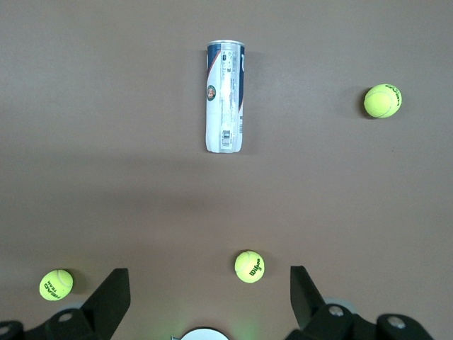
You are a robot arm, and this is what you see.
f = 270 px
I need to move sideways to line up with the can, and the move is 0.9 cm right.
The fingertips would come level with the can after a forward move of 38.0 cm.
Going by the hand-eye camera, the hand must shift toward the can up.
